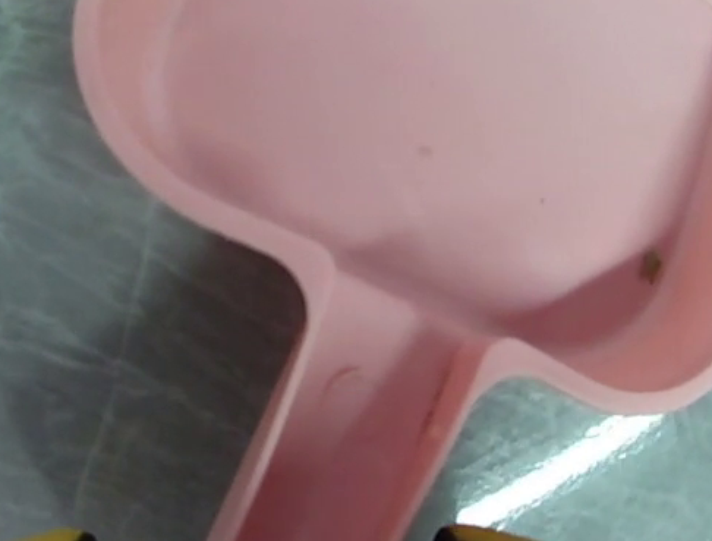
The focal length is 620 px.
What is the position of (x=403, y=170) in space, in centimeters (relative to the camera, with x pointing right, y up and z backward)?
(0.9, 1.9, -11.9)

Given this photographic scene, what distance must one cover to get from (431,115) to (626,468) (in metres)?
0.091

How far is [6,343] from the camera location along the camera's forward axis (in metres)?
0.108

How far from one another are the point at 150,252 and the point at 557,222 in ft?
0.271

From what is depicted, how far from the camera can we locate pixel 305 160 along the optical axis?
0.117 meters

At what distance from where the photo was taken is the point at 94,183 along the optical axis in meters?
0.111

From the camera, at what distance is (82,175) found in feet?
0.363

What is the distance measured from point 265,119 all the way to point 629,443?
0.351 feet

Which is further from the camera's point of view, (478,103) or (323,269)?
(478,103)

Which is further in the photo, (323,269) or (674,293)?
(674,293)

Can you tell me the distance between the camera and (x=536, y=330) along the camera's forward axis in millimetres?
123

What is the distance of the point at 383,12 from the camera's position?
11.9cm

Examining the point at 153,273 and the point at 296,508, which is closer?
the point at 296,508

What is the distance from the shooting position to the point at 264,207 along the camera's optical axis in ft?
0.379

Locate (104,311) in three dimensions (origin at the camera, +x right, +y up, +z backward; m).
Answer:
(-0.048, -0.008, -0.111)

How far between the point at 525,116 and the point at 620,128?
0.082ft

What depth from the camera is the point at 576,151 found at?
0.125 meters
